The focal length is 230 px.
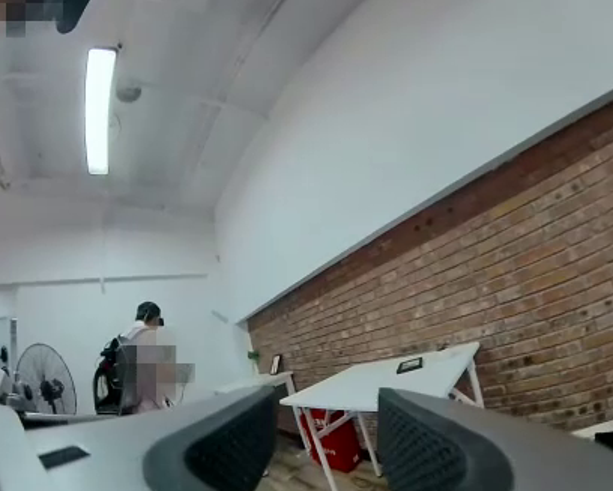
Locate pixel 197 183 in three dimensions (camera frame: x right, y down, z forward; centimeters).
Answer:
(-136.9, -79.7, 275.3)

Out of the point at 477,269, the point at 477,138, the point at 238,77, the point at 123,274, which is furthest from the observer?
the point at 123,274

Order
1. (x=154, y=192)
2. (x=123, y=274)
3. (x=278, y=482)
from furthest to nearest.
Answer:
(x=154, y=192) → (x=123, y=274) → (x=278, y=482)

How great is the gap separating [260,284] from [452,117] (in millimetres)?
1881

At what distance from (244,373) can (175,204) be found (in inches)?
95.38

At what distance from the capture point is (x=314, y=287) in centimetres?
169.7

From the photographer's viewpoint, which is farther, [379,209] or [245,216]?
[245,216]

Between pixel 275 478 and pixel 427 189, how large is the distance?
2.178m

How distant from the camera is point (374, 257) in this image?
1290mm

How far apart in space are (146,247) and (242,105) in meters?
1.968

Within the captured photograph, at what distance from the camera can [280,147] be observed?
1.900m

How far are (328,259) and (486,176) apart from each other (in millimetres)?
960

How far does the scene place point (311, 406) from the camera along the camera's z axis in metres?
0.754

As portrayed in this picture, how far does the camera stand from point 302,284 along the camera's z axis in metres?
1.819

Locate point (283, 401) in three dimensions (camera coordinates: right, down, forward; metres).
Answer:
(-0.124, 0.733, 0.916)

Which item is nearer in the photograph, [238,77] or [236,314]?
[238,77]

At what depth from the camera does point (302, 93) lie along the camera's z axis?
1.704 metres

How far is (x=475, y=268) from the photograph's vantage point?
0.845 meters

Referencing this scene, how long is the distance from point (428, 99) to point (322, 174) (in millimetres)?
763

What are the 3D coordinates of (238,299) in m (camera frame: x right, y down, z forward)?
(-0.790, 0.603, 2.499)

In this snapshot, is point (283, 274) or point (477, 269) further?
point (283, 274)

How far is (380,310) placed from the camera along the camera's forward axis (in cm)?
122.2

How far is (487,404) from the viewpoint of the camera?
686 millimetres
